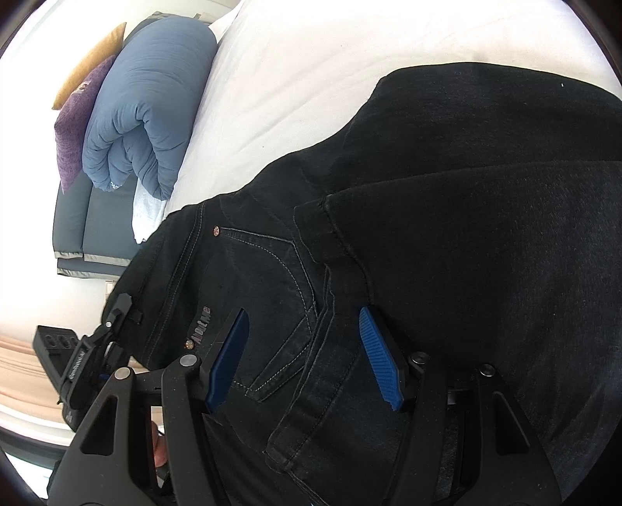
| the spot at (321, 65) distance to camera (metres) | 0.171 |
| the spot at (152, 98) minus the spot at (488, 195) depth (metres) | 0.398 |
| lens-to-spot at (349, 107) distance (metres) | 0.145 |
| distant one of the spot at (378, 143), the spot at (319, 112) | spot at (319, 112) |
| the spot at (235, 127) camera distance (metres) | 0.306 |
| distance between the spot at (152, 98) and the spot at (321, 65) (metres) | 0.593 |
